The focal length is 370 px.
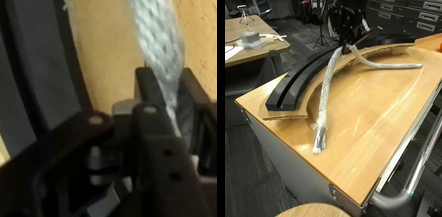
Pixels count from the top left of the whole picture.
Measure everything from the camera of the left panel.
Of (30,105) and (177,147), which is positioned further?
(30,105)

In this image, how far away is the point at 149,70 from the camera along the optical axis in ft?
0.52

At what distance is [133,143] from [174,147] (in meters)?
0.02

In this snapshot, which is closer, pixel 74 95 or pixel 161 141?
pixel 161 141

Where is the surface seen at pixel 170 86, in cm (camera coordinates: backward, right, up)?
(-15.8, 2.7, 0.9)

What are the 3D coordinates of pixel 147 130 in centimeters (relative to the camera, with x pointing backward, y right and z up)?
(-11.3, 1.2, -0.7)

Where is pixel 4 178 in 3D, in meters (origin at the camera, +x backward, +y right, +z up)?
(-0.094, -0.026, -0.018)

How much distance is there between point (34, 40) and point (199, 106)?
0.12m

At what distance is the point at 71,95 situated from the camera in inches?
9.01

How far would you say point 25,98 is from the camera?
23.9cm

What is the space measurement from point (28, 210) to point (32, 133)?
164 millimetres

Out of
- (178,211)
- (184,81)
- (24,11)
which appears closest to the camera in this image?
(178,211)

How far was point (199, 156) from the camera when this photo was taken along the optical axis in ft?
0.47

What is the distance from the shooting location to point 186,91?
15.5cm

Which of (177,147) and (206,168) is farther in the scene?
(206,168)

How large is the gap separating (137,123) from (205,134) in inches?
1.32

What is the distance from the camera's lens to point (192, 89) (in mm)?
151

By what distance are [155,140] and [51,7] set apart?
0.446 ft

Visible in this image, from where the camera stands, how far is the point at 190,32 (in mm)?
271

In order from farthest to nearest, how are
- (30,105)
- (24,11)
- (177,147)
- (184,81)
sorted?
(30,105), (24,11), (184,81), (177,147)

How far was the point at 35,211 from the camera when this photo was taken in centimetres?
8.6

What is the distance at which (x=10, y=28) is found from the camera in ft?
0.74
